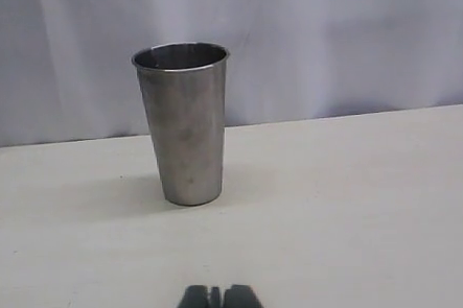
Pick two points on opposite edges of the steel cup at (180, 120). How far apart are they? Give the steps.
True size: about 16.0 cm
Endpoints: (180, 44), (180, 205)
Size in pixels = 205 - 44 = 161 px
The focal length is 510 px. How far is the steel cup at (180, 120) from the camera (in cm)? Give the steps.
Depth = focal length * true size / size in pixels = 510 * 16.0 / 161 = 50.7 cm
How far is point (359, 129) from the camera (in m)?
0.64
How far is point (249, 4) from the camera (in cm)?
61.0
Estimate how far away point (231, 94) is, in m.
0.67
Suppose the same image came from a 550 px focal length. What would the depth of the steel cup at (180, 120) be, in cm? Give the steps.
Depth = focal length * true size / size in pixels = 550 * 16.0 / 161 = 54.7 cm
